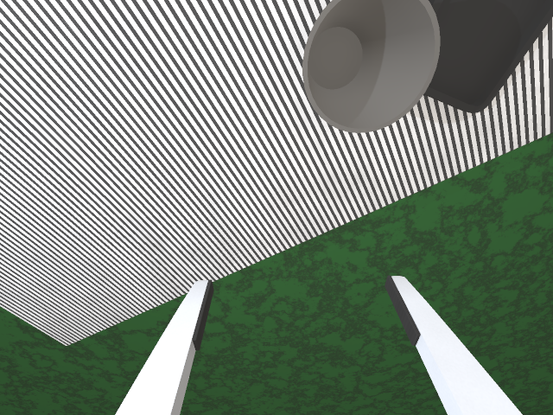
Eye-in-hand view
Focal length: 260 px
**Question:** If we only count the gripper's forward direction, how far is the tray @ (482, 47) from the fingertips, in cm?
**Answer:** around 19.6 cm

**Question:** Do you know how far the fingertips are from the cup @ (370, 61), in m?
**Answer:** around 0.210 m

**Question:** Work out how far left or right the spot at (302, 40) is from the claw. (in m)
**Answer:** right by 0.015 m

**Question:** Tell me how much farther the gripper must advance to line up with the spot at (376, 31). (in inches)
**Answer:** around 6.2 in

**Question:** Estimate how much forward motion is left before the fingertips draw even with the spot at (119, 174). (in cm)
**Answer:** around 19.6 cm

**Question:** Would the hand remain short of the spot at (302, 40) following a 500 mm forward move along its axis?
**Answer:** nope

